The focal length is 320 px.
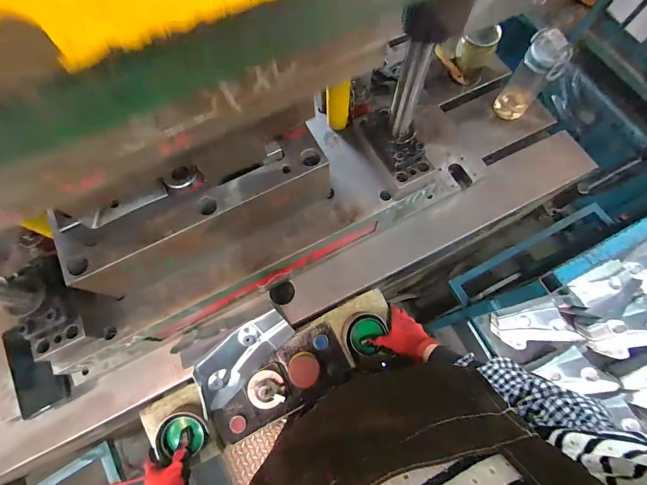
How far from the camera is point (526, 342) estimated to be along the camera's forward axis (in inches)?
37.79

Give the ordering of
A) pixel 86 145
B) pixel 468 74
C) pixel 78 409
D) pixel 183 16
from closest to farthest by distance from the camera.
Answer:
pixel 183 16
pixel 86 145
pixel 78 409
pixel 468 74

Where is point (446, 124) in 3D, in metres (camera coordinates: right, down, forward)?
(0.270, -0.259, 0.713)

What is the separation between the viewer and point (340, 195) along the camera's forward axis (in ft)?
1.82

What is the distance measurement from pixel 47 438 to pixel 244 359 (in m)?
0.35

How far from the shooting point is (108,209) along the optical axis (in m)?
0.41

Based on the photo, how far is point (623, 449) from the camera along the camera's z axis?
240 mm

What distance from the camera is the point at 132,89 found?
0.585 ft

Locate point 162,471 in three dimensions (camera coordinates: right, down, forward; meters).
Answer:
(-0.262, 0.372, 0.527)

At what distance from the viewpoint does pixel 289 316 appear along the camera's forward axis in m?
0.63

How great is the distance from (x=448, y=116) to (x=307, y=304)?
52.9 cm

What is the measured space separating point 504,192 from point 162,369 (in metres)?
0.78

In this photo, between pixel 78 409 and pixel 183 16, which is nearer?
pixel 183 16

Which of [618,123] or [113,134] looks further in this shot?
[618,123]

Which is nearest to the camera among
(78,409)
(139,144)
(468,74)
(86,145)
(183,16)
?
(183,16)

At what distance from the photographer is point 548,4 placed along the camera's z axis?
168.2cm

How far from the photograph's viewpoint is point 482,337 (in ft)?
3.33

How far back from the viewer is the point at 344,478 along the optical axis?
0.816ft

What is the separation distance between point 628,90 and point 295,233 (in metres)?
1.69

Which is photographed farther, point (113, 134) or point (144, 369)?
point (144, 369)

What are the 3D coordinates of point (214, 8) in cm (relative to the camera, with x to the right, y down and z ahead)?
(-4.9, -10.5, 14.6)

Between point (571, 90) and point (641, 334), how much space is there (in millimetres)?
1126

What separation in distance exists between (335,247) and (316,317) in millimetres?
140
